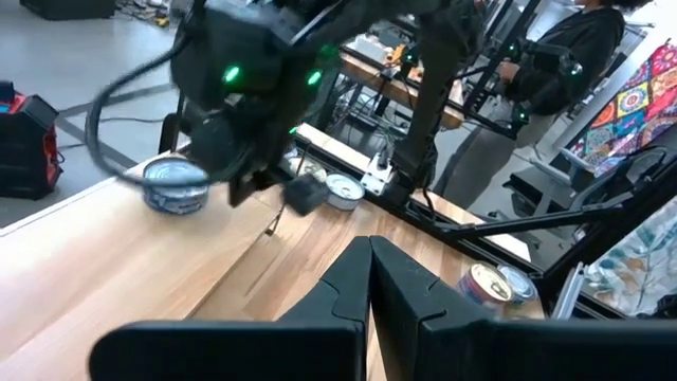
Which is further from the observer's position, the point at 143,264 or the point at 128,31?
the point at 128,31

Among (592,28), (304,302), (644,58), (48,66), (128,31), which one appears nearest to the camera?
(304,302)

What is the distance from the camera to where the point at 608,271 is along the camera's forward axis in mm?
2633

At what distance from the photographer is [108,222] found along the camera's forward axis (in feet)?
1.33

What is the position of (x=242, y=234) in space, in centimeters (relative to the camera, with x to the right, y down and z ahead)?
(-13.5, 5.6, 47.1)

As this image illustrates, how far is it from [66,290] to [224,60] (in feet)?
0.91

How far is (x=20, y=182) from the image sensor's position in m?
1.30

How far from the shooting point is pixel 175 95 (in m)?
2.47

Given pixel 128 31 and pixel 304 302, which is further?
pixel 128 31

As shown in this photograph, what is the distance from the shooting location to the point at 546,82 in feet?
5.36

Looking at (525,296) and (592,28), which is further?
(592,28)

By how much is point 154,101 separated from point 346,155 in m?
2.00

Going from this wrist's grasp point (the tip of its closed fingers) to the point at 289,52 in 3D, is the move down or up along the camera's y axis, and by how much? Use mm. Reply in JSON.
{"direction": "up", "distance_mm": 130}

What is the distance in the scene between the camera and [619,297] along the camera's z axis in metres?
2.39

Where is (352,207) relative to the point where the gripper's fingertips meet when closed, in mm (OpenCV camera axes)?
(14, 10, 578)

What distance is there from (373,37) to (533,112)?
993 millimetres

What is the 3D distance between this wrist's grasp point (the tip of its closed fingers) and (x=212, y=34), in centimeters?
21.0

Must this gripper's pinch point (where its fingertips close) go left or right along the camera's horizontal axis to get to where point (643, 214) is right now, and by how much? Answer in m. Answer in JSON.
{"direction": "right", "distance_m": 0.501}

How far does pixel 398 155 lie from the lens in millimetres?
668

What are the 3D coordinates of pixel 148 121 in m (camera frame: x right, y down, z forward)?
(-1.194, -0.451, 2.116)

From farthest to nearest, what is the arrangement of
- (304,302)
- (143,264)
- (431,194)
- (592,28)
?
1. (592,28)
2. (431,194)
3. (143,264)
4. (304,302)

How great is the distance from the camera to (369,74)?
1699 millimetres

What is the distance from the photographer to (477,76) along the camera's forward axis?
185.0 cm

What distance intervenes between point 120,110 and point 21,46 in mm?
796

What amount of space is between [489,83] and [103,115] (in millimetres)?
2181

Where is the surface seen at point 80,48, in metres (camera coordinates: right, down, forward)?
(-1.852, -1.037, 2.415)

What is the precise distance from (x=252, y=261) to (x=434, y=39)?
1.320ft
